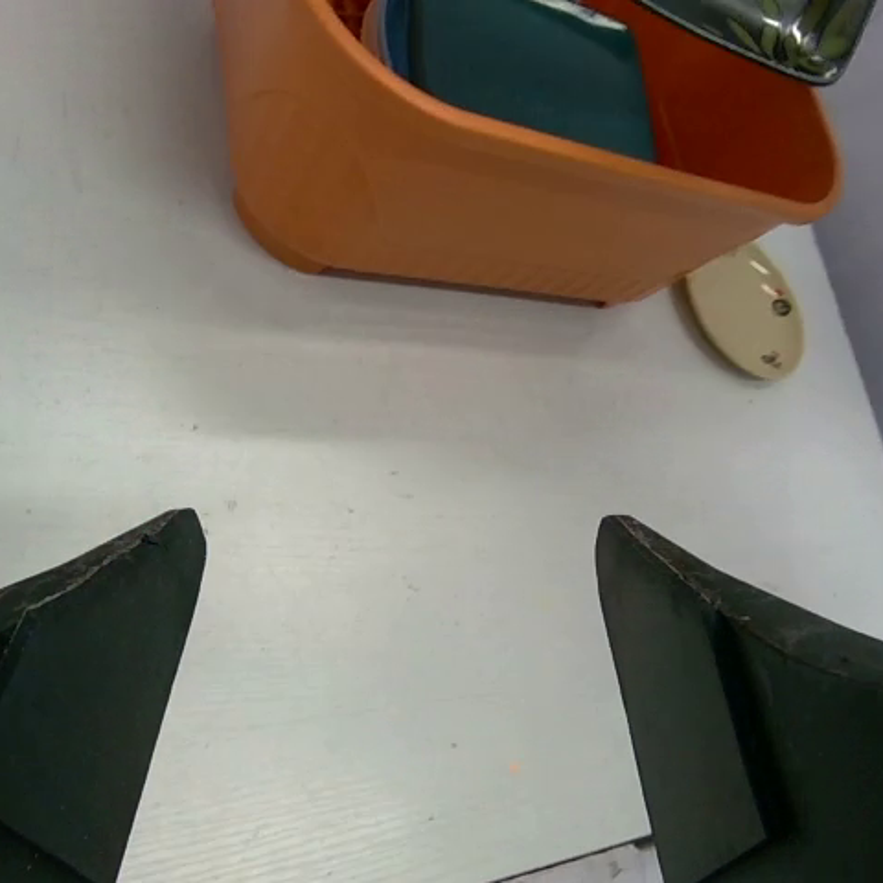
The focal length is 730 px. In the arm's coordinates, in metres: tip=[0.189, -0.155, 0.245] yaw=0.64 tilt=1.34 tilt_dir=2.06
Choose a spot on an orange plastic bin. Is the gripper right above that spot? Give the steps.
Orange plastic bin: at (365, 175)
Going straight down, the gripper lands at: (155, 655)
Error right in the image ≈ 0.041 m
Error up in the image ≈ 0.211 m
Image right, in the arm's axes = (cos(yaw), sin(yaw)) = (cos(0.64), sin(0.64)) = (0.802, 0.597)
Image up, in the arm's axes = (-sin(yaw), cos(yaw)) = (-0.597, 0.802)
Move = error right × image right + error up × image up = 0.041 × (0.802, 0.597) + 0.211 × (-0.597, 0.802) = (-0.093, 0.194) m
Target = tip + move = (0.189, -0.155) + (-0.093, 0.194) = (0.096, 0.039) m
Distance to move = √((-0.093)² + 0.194²) = 0.215 m
Lined up (within 0.02 m)? 0.215 ≥ 0.02, so no
